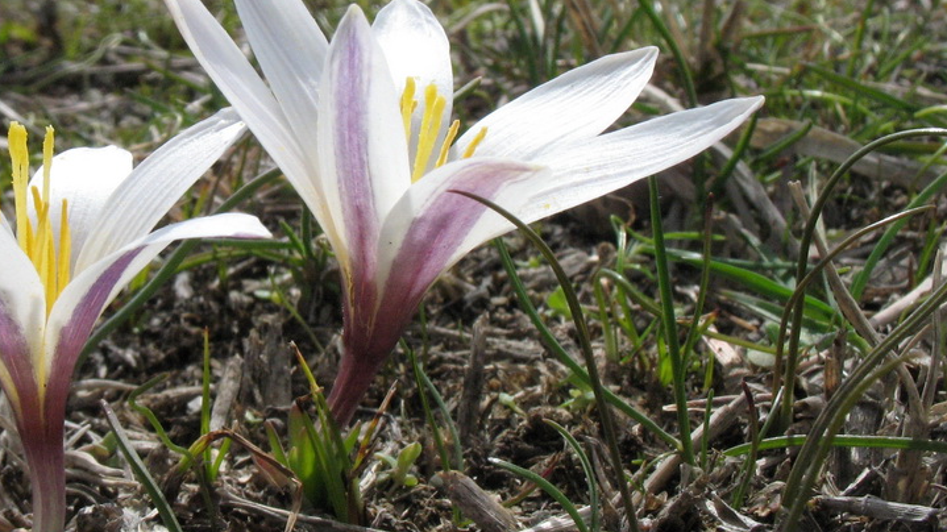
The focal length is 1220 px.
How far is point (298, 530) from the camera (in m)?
0.14
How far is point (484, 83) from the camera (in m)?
0.23
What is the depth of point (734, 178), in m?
0.19
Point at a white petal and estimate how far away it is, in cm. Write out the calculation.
Pixel: (358, 144)
Endpoints: (353, 5), (362, 277)
Span in the image = √((362 - 353)² + (277 - 5)²) = 272 px
Physical span ≈ 2.6 cm
Distance from the camera = focal length × physical span / span in the image = 1220 × 2.6 / 272 = 11.7 cm
